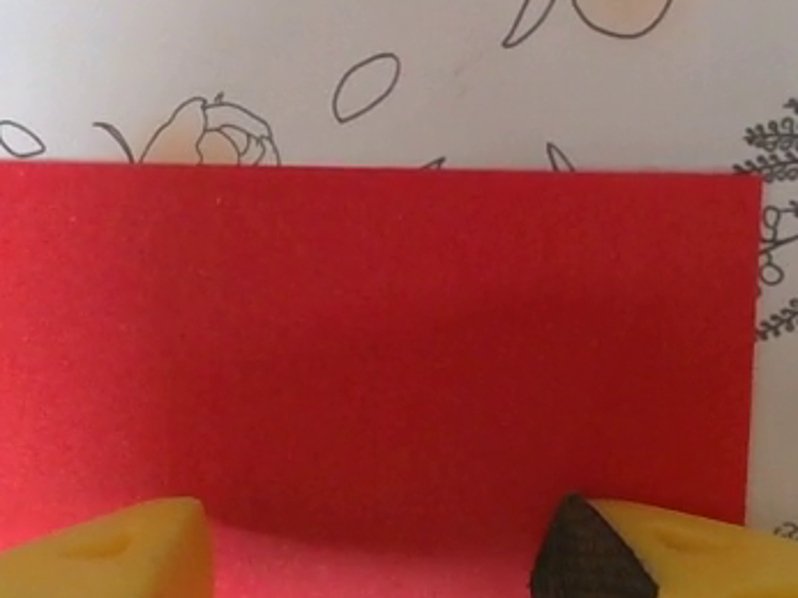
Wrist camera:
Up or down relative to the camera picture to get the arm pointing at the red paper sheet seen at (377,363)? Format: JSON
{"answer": "up"}

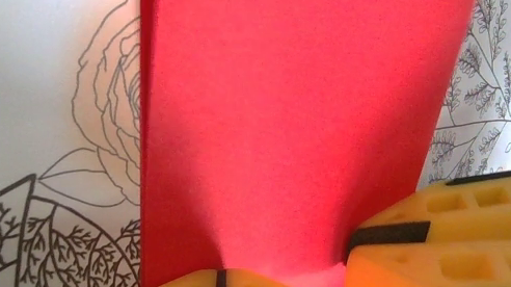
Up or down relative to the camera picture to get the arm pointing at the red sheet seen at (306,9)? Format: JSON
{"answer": "up"}

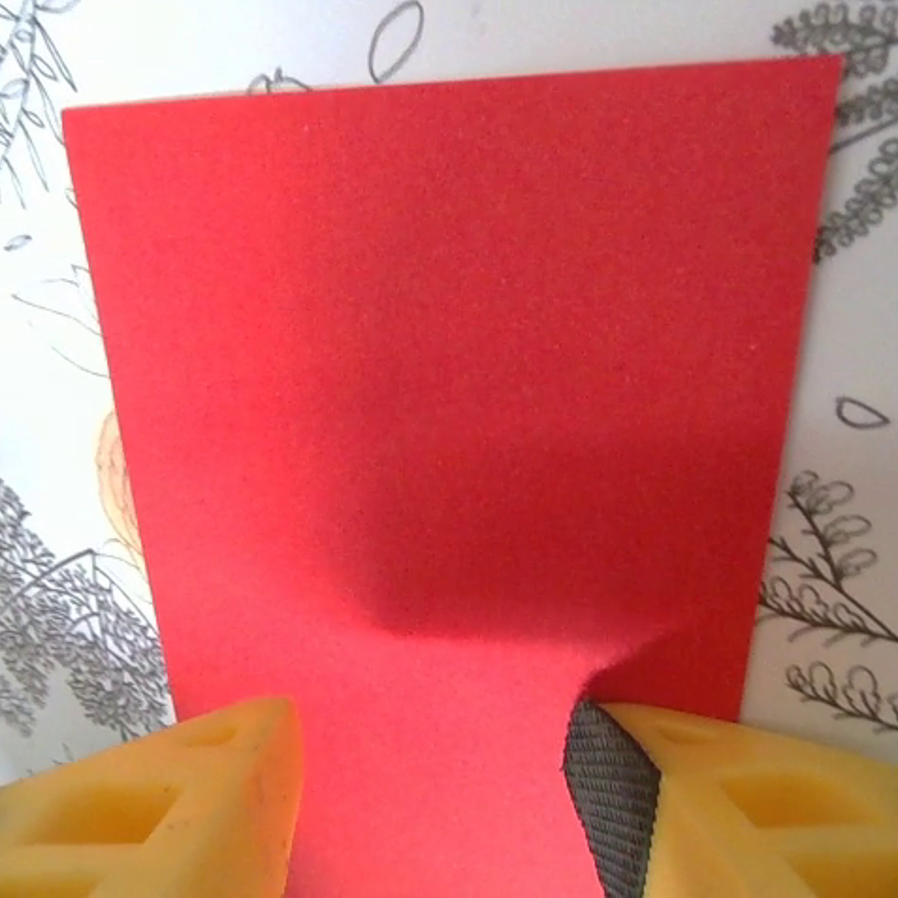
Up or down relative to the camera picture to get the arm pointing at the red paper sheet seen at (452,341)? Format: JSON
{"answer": "up"}

